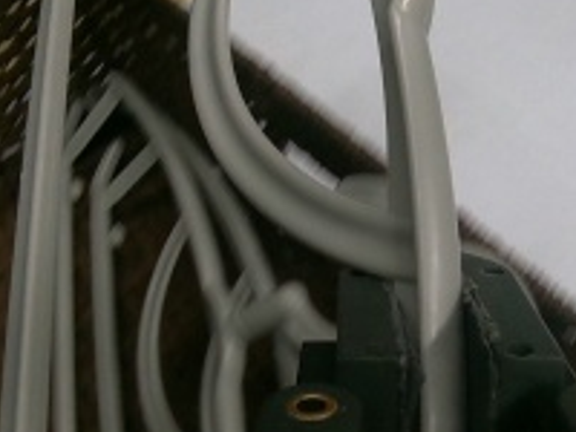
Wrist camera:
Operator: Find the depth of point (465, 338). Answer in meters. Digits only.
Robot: 0.088
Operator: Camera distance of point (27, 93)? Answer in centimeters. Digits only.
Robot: 35.0
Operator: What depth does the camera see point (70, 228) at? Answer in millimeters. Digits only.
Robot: 337
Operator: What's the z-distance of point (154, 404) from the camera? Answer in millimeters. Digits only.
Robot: 287
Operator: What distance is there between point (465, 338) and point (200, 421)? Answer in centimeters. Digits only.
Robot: 21.7
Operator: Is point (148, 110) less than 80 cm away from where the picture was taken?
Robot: yes
